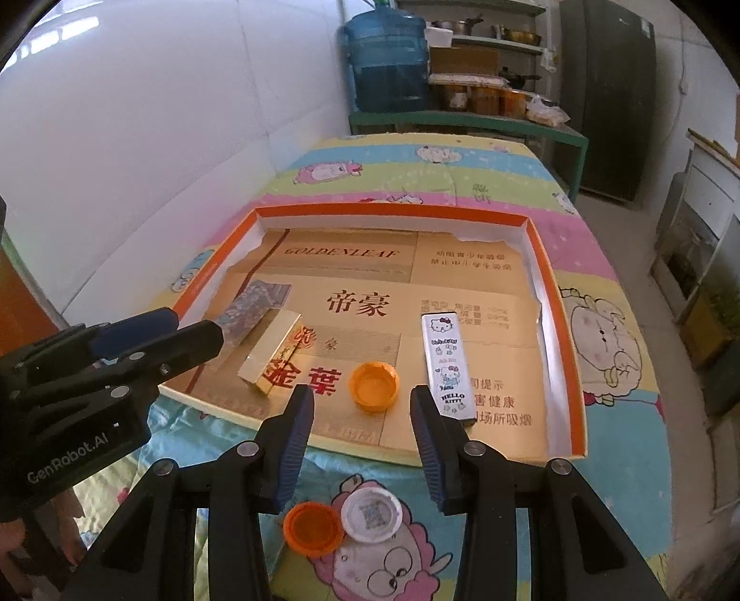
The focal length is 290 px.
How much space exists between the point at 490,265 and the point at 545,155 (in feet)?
7.075

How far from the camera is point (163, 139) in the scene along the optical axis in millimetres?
248

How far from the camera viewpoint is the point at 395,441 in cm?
15.3

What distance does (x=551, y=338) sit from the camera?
0.178 m

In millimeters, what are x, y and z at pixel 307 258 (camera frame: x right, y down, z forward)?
(-60, -41, 279)

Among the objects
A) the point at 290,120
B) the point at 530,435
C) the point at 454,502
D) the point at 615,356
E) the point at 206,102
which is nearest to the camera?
the point at 454,502

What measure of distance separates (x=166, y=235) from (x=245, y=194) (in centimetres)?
17.5

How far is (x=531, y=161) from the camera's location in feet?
1.533

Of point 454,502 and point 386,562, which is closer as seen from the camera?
point 454,502

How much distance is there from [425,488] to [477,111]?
1.041 m

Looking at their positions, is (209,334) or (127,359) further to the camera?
(209,334)

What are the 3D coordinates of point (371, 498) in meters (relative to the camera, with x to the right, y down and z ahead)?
(0.001, 0.102, 0.126)

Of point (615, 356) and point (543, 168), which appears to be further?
point (543, 168)

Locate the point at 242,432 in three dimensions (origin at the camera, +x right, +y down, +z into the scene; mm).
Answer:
(-81, 84, 161)

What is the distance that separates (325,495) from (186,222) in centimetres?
35.1

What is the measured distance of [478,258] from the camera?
0.839 feet

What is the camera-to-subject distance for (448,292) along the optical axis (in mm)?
225

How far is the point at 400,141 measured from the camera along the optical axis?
0.565 metres

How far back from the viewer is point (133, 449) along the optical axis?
0.057 m

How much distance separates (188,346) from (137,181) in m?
0.265

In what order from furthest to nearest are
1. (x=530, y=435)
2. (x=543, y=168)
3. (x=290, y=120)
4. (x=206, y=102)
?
(x=290, y=120), (x=543, y=168), (x=206, y=102), (x=530, y=435)

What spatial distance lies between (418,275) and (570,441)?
17.0cm

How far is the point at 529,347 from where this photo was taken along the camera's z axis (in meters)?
0.184
